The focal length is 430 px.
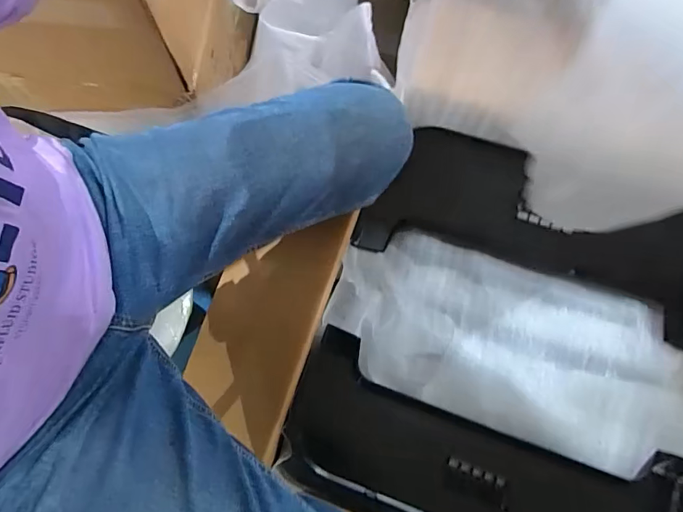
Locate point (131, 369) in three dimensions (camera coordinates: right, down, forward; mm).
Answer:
(-198, 107, 393)

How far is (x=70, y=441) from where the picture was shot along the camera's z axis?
0.34 meters

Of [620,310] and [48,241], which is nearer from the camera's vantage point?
[48,241]

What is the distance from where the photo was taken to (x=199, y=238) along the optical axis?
0.43 m

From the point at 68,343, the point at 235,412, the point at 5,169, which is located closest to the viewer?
the point at 5,169

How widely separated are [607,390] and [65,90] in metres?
0.86

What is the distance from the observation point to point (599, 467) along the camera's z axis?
22.51 inches

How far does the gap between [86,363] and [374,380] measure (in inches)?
13.86

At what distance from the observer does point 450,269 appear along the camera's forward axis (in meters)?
0.64

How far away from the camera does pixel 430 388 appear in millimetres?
577

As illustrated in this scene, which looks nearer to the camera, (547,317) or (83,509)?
(83,509)

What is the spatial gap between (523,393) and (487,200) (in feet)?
0.86

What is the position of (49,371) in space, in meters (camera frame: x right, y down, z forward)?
(-0.212, 0.083, 0.296)

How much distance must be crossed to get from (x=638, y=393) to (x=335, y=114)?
20.95 inches

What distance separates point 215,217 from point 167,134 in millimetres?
104

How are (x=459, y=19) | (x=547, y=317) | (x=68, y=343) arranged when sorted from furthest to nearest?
1. (x=547, y=317)
2. (x=459, y=19)
3. (x=68, y=343)

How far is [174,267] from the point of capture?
421mm

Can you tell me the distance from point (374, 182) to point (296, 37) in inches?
16.02

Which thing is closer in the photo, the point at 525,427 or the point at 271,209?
the point at 271,209

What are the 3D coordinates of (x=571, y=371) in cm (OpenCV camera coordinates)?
(30.4, 15.4, 61.3)

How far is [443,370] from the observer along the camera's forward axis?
1.918ft

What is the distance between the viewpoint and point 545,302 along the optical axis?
2.085 ft

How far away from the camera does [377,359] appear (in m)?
0.58
